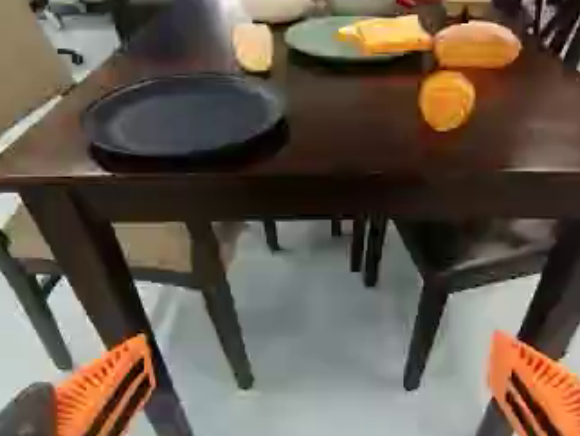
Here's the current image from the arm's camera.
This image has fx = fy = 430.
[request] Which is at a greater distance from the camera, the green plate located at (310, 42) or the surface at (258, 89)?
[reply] That's the green plate located at (310, 42).
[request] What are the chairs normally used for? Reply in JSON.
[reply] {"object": "chair", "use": "sitting on"}
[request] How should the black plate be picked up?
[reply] Grip it by the rim and keep it level
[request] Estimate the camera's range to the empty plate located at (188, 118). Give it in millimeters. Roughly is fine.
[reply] 570 mm from the camera.
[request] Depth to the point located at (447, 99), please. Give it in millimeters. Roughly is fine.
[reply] I'd say 517 mm.
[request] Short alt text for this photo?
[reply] Plates and food on a dark table
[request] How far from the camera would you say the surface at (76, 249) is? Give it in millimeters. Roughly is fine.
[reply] I'd estimate 543 mm.
